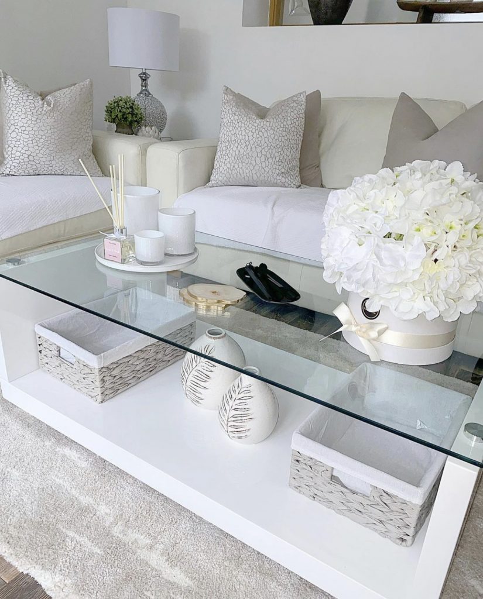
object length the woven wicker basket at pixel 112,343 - 0.39 m
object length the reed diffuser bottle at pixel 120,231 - 0.26 m
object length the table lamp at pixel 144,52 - 0.55 m
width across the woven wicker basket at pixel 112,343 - 0.23 m
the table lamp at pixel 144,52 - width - 0.30 m
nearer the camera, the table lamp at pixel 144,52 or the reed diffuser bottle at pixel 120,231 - the reed diffuser bottle
